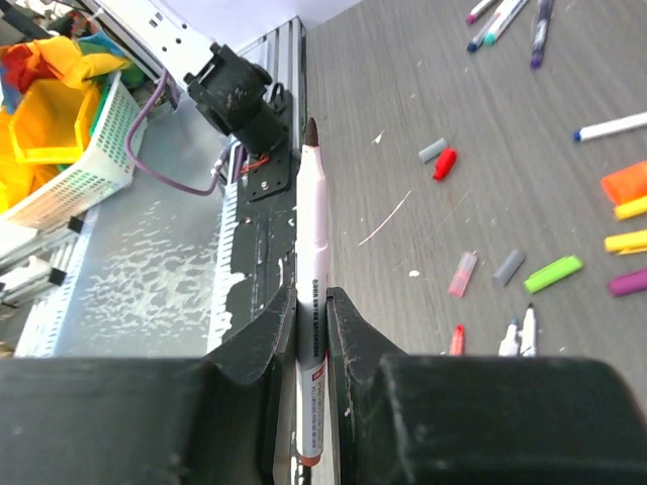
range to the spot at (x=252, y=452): 0.060m.
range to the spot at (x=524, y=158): 0.371m.
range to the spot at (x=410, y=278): 0.374m.
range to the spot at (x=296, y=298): 0.127m.
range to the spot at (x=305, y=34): 0.715m.
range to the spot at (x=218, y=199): 0.587m.
